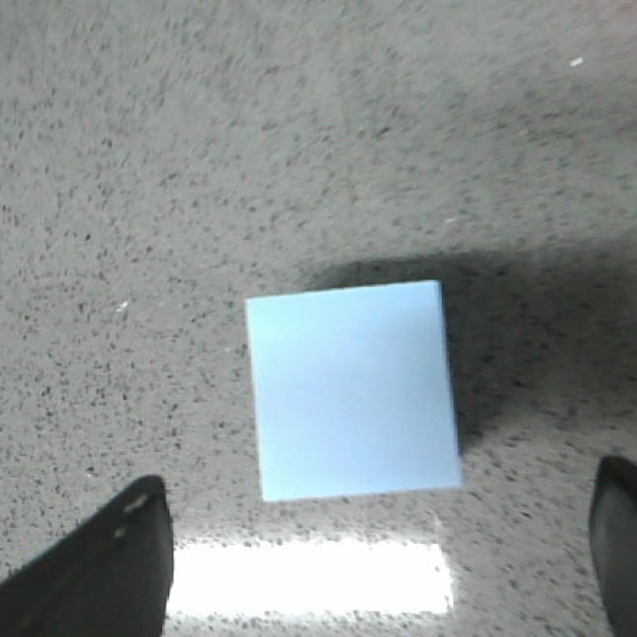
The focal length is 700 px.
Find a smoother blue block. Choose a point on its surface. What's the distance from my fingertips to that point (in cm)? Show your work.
Where the fingertips would meet: at (393, 521), depth ~ 11.7 cm
Smoother blue block: at (349, 362), depth ~ 21.3 cm
Ahead = object depth - fingertip depth = 21.3 - 11.7 = 9.6 cm
Right of the fingertips ~ -1.1 cm
Down from the fingertips ~ -2.2 cm
Total distance = sqrt(ahead**2 + right**2 + down**2) = sqrt(9.6**2 + (-1.1)**2 + (-2.2)**2) = 9.9 cm
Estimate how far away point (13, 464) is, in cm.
28.4
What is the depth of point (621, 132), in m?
0.269
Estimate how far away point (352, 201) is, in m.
0.278
